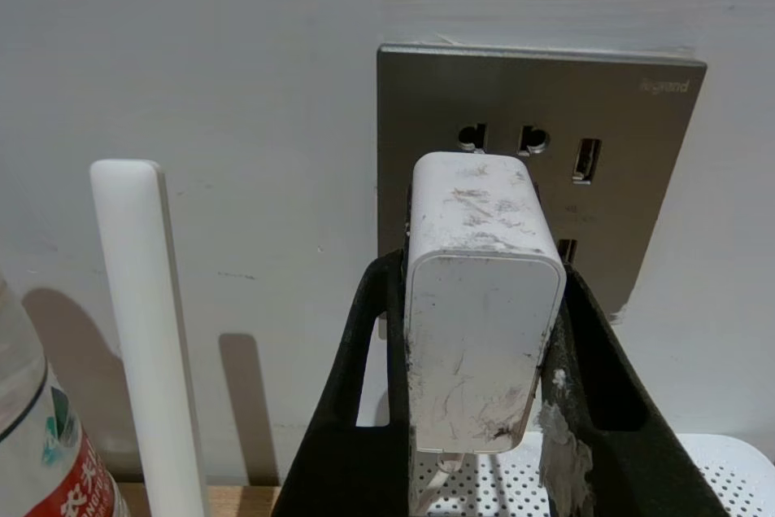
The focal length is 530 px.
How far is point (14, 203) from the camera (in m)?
0.175
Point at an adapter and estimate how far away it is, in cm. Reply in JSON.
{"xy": [478, 304], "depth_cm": 10.0}
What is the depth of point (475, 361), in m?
0.109
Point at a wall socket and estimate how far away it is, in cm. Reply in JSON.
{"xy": [602, 114], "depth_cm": 15.3}
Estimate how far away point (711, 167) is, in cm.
17.8
